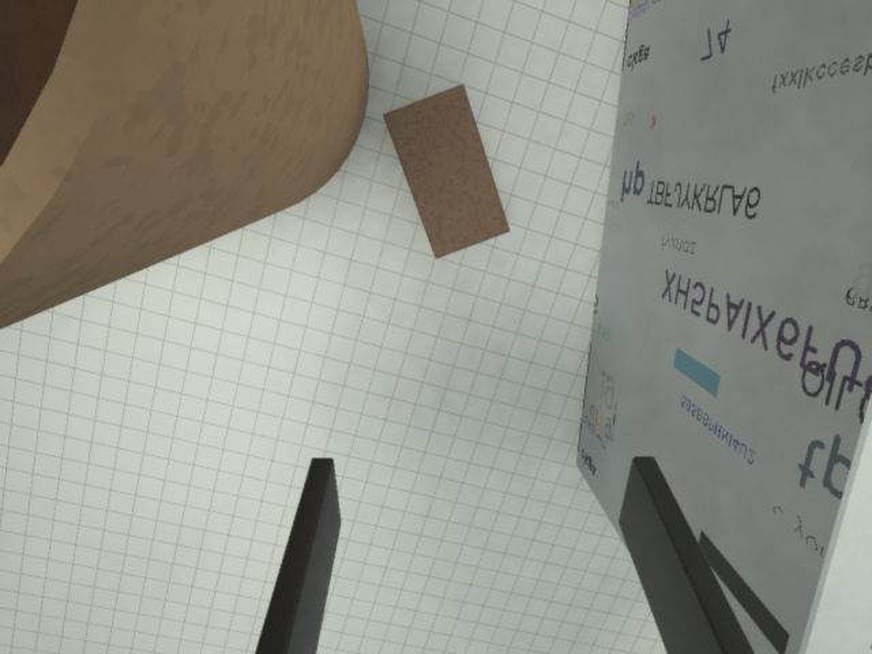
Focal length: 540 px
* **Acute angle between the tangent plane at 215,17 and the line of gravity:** 0°
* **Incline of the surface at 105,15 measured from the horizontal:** 0°
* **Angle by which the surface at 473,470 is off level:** 0°
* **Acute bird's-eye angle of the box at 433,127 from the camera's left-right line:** 70°
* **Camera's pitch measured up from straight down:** 17°
